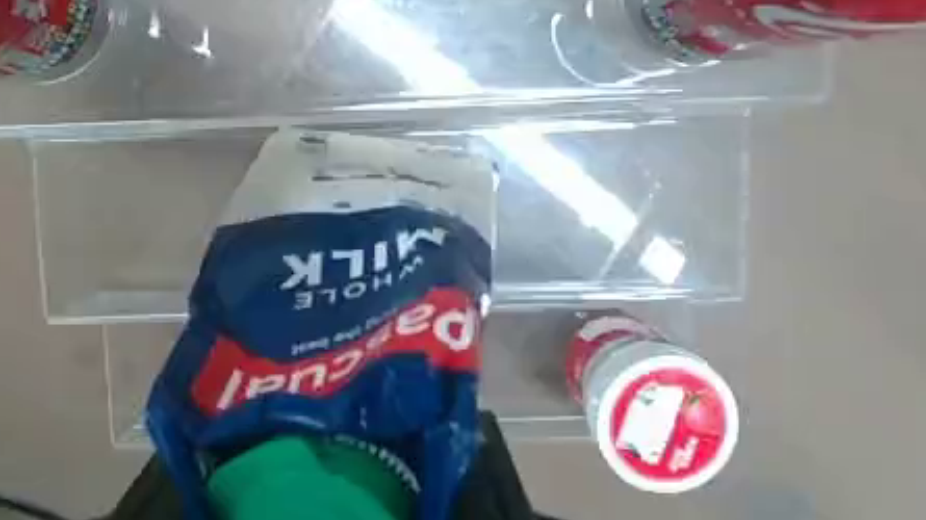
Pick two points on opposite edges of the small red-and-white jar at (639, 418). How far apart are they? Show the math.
Physical size ≈ 5.4 cm
Edge pixels: (610, 468), (680, 348)
Size in the image = √((680 − 610)² + (468 − 348)²) = 139 px
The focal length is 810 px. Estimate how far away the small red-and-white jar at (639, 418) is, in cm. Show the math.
Depth = focal length × physical size / size in the image = 810 × 5.4 / 139 = 31.5 cm
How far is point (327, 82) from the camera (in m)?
0.26
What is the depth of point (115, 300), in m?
0.41
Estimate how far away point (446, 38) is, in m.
0.26
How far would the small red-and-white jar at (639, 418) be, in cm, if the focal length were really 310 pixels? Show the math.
Depth = focal length × physical size / size in the image = 310 × 5.4 / 139 = 12.0 cm
